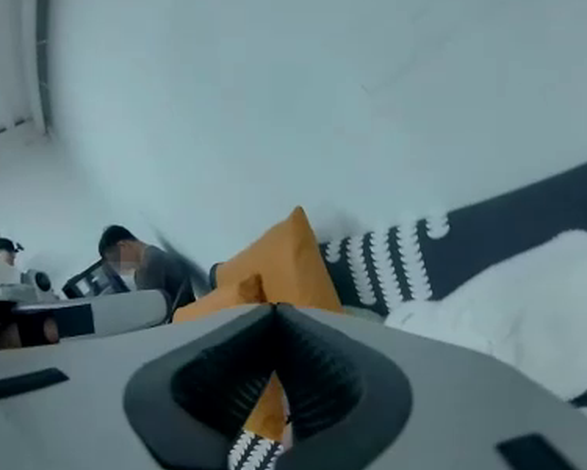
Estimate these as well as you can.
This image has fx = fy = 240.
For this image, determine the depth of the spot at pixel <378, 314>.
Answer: That's 55.5 centimeters.
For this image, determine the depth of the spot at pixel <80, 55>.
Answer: That's 80.9 centimeters.
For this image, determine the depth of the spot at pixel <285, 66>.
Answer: That's 40.5 centimeters.
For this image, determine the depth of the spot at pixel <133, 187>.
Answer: That's 122.8 centimeters.
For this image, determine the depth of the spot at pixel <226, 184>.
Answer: That's 73.6 centimeters.
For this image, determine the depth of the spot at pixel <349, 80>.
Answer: That's 36.9 centimeters.
